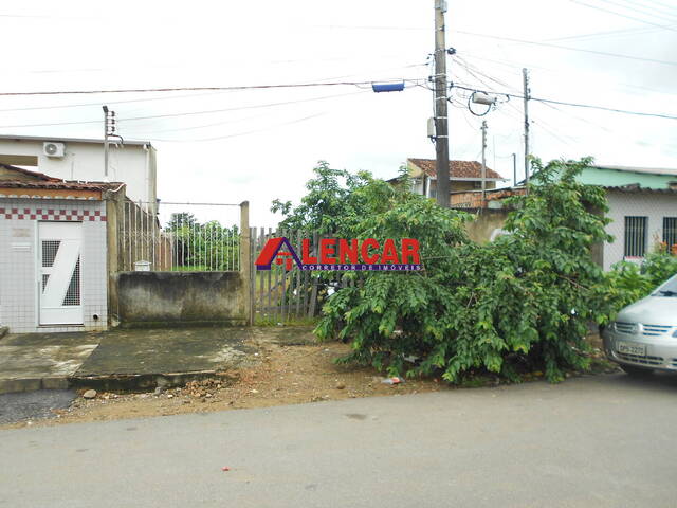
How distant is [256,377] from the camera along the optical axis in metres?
6.96

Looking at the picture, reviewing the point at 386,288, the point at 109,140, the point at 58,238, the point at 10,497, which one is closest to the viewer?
the point at 10,497

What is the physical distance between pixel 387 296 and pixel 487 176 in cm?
3250

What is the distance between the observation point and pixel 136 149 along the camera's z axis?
23.3m

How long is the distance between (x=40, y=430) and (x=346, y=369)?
374 cm

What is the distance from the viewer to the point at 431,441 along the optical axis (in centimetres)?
465

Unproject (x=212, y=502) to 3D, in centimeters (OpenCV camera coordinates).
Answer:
(-83, 164, 352)

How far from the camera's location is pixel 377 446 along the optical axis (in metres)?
4.56

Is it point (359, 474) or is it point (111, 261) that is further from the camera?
point (111, 261)

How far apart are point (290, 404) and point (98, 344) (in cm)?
403

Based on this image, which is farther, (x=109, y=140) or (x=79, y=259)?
(x=109, y=140)

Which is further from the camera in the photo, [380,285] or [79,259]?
[79,259]

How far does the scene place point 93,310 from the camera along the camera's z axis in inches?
367

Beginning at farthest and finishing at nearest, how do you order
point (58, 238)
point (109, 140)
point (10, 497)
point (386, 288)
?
point (109, 140), point (58, 238), point (386, 288), point (10, 497)

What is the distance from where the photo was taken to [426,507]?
3.42m

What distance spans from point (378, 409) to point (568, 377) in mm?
2984

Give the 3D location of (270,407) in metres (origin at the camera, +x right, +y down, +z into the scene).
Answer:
(-0.74, 1.68, 5.80)

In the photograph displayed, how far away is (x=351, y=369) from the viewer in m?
7.38

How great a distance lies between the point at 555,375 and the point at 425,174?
2364 cm

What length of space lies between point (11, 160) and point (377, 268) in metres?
21.5

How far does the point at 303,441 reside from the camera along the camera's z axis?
4691 millimetres

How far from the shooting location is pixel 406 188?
7.45 meters

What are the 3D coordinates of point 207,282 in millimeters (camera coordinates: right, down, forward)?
(-2419, 519, 9875)
